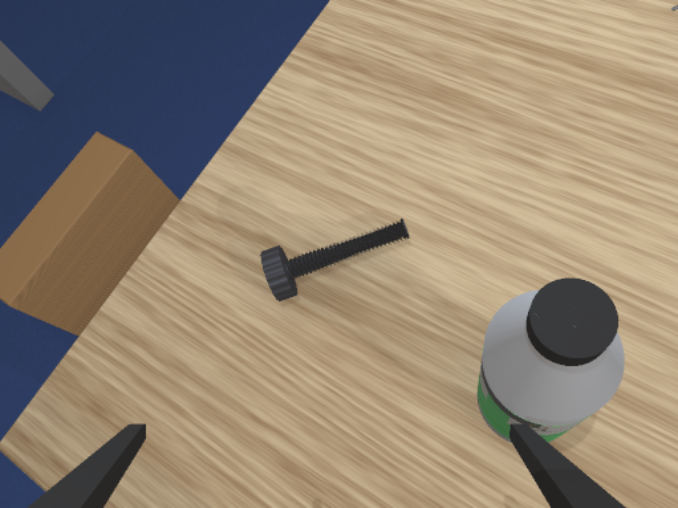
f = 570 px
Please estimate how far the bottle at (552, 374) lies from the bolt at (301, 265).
21.6 centimetres
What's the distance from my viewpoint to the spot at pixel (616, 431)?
34.8 centimetres
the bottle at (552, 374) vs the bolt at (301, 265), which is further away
The bolt
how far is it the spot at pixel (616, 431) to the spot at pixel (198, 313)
29.4 centimetres
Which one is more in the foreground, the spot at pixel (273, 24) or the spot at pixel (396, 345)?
The spot at pixel (396, 345)
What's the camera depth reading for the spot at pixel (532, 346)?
22.4 centimetres
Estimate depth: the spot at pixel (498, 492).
34.7 centimetres
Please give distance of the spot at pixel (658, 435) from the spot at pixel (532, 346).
18.1 centimetres
